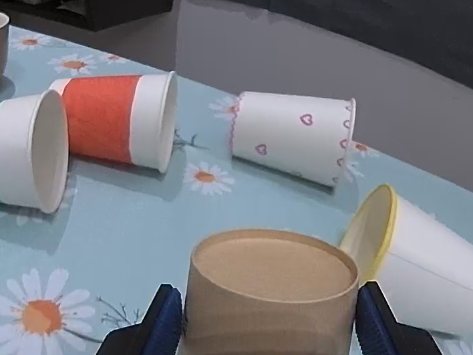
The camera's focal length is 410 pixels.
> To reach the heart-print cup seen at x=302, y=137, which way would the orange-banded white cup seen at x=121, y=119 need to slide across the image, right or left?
right
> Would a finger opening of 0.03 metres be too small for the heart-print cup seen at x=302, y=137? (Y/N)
Y.
